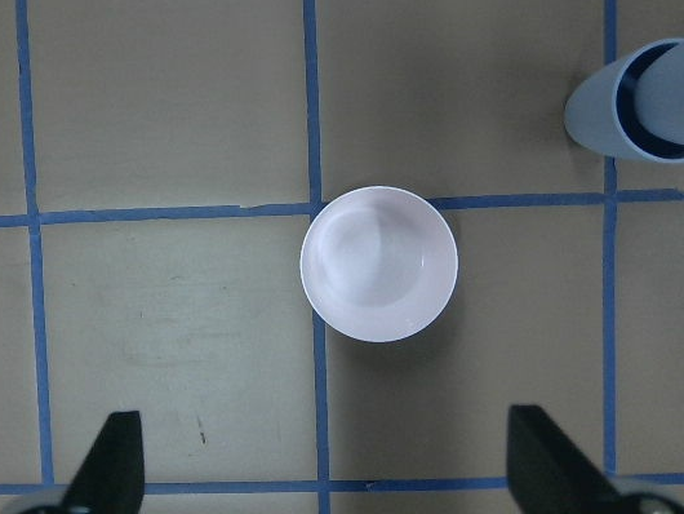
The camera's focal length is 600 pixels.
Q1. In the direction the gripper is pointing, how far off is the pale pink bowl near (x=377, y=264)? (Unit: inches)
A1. 13.3 inches.

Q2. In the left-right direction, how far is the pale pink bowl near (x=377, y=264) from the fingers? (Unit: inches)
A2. 2.9 inches right.

